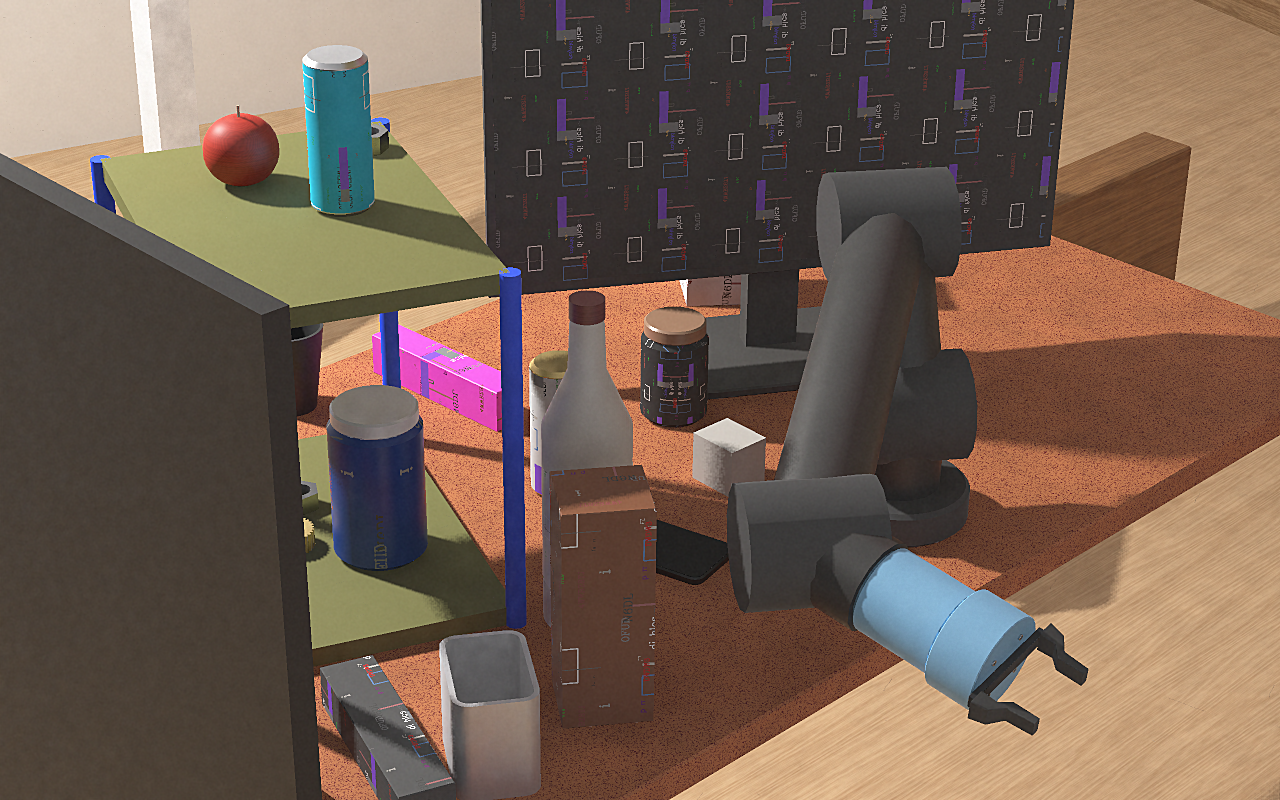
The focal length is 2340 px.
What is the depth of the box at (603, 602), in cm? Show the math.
Actual span ≈ 21.0 cm
Edge pixels: (603, 467), (603, 724)
Span in pixels = 724 - 467 = 257 px
Distance from the camera = focal length × actual span / span in pixels = 2340 × 21.0 / 257 = 191.2 cm
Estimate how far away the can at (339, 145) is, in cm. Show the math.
Actual span ≈ 14.1 cm
Edge pixels: (334, 45), (344, 216)
Span in pixels = √((344 - 334)² + (216 - 45)²) = 171 px
Distance from the camera = focal length × actual span / span in pixels = 2340 × 14.1 / 171 = 192.9 cm
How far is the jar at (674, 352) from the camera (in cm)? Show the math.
Actual span ≈ 11.9 cm
Edge pixels: (673, 427), (675, 306)
Span in pixels = √((675 - 673)² + (427 - 306)²) = 121 px
Distance from the camera = focal length × actual span / span in pixels = 2340 × 11.9 / 121 = 230.1 cm
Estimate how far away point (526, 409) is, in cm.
235.4
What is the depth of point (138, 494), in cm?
154.8
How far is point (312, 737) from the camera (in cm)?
151.4
